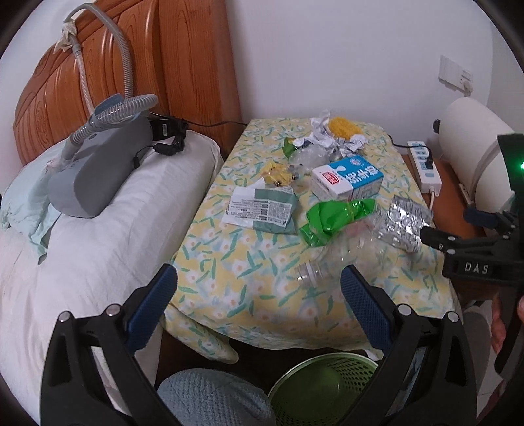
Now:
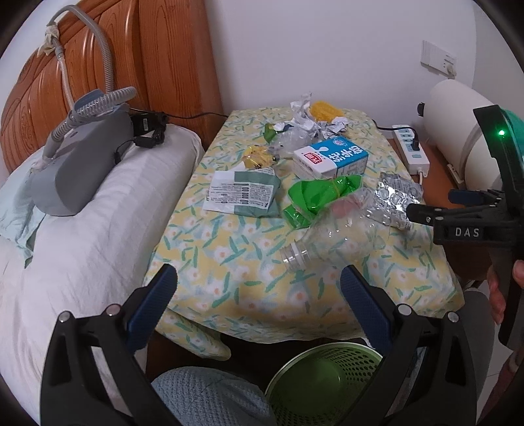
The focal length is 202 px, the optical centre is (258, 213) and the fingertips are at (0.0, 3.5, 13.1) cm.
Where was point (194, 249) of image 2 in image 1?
[212, 260]
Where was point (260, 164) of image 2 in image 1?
[279, 181]
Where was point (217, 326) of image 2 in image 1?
[229, 332]
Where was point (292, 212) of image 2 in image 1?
[308, 231]
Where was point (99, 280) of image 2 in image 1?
[118, 286]
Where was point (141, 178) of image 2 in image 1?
[161, 186]
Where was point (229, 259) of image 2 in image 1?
[246, 273]
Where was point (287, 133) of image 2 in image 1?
[306, 151]
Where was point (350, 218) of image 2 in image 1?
[362, 240]
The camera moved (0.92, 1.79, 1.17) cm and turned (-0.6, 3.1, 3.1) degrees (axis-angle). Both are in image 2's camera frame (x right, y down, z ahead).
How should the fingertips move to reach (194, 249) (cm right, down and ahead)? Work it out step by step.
In image 1: (212, 260)
Lens distortion: too large to triangulate
Estimated depth ≈ 23.2 cm
Right of the camera ≈ -7.8 cm
Down from the camera ≈ 4.3 cm
From the fingertips = (right, down, depth) - fingertips = (-7.8, 4.3, 23.2) - (0.0, 3.5, 13.1) = (-7.8, 0.8, 10.1) cm
Between the fingers? no
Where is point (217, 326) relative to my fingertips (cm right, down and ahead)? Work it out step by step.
In image 1: (229, 332)
Lens distortion: too large to triangulate
Estimated depth ≈ 23.2 cm
Right of the camera ≈ -5.4 cm
Down from the camera ≈ 14.8 cm
From the fingertips = (right, down, depth) - fingertips = (-5.4, 14.8, 23.2) - (0.0, 3.5, 13.1) = (-5.4, 11.3, 10.1) cm
Between the fingers? no
